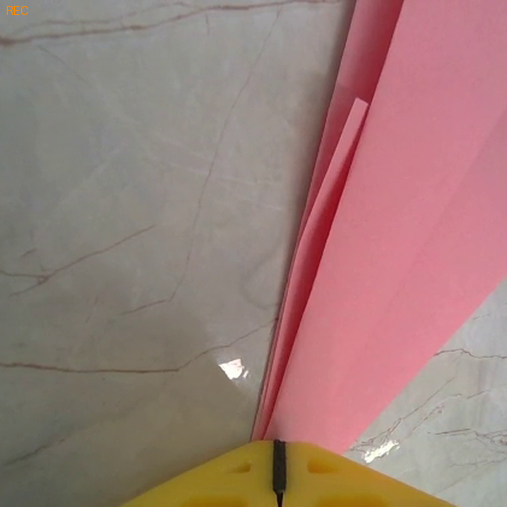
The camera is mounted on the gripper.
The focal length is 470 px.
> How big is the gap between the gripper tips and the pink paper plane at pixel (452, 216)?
About 2.7 in from the pink paper plane at pixel (452, 216).
